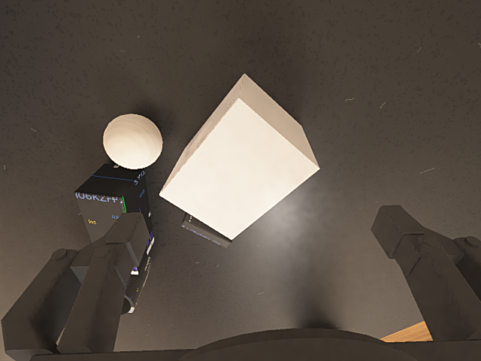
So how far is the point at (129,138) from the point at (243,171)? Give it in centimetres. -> Roughly 8.8 cm
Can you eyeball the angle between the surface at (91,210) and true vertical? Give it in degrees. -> Roughly 90°
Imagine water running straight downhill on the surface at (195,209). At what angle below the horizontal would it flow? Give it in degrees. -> Roughly 0°
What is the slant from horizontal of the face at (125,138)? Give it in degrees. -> Roughly 35°
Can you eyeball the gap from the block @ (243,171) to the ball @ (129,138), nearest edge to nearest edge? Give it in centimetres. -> Roughly 1.5 cm
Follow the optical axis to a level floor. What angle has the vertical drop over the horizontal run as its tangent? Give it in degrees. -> Roughly 56°
